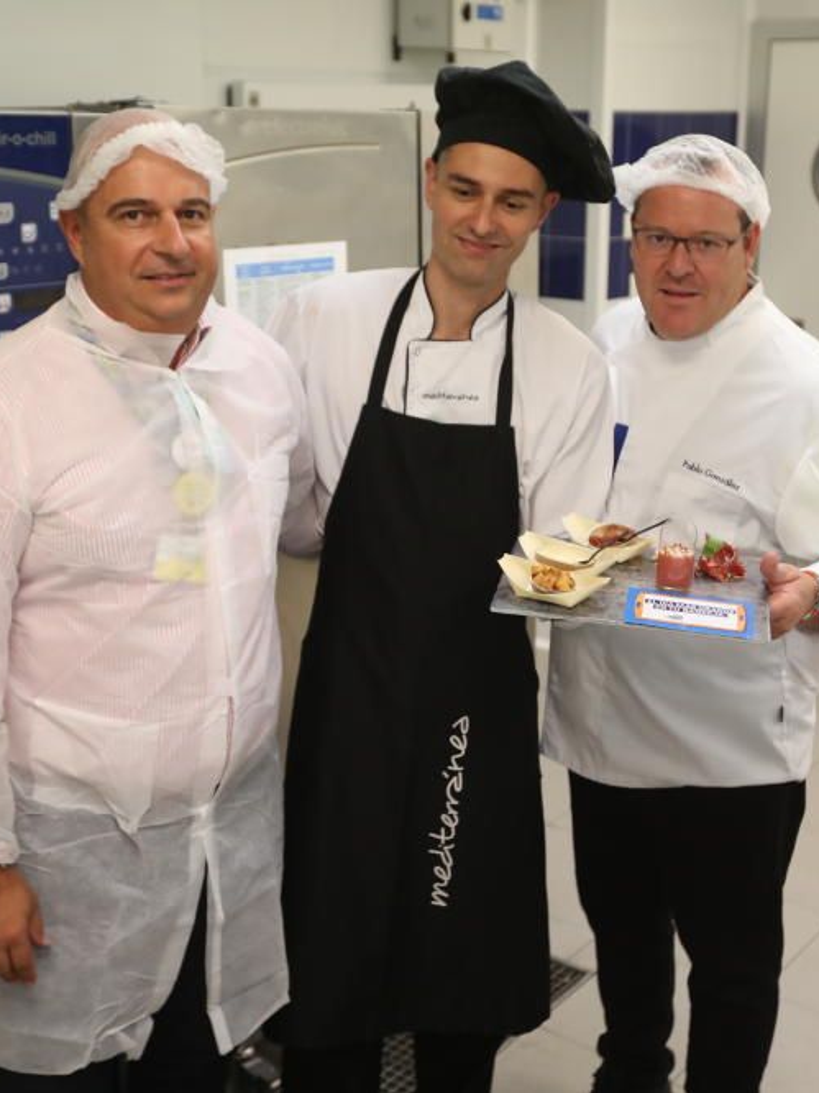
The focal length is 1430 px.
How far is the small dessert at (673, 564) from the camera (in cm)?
172.2
